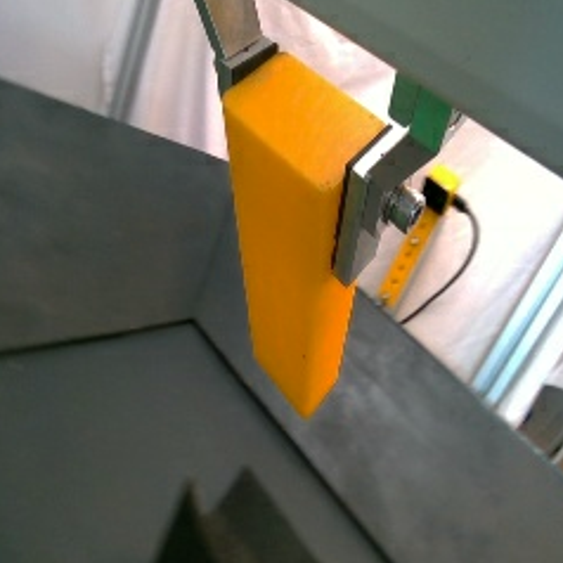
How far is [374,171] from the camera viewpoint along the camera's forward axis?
10.4 cm

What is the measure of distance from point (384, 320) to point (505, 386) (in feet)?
0.603

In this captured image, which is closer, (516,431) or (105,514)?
(105,514)

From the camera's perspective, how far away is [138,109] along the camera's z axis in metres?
0.952

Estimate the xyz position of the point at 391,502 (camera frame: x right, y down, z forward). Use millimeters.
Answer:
(132, 199, 445)

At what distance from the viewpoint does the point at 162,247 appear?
1.696ft

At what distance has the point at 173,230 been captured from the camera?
0.537m

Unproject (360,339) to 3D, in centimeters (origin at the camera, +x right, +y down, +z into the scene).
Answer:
(11.4, 6.3, 53.6)

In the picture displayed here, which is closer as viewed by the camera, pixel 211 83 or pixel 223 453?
pixel 223 453

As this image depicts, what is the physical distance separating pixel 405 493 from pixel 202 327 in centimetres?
32.1

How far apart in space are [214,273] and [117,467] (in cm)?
29.5

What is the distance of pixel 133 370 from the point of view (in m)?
0.430

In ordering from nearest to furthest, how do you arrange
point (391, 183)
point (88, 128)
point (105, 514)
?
point (391, 183), point (105, 514), point (88, 128)

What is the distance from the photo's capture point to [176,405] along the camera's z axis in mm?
426

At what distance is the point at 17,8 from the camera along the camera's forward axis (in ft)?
2.531

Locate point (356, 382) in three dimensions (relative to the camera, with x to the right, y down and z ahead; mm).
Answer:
(102, 103, 509)

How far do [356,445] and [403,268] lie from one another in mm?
237

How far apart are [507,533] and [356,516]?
173mm

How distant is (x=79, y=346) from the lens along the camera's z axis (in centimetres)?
40.8

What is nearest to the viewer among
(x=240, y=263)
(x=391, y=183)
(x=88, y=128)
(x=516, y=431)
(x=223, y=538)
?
(x=391, y=183)

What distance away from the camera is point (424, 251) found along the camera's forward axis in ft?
2.022

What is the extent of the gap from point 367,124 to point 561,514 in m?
0.496
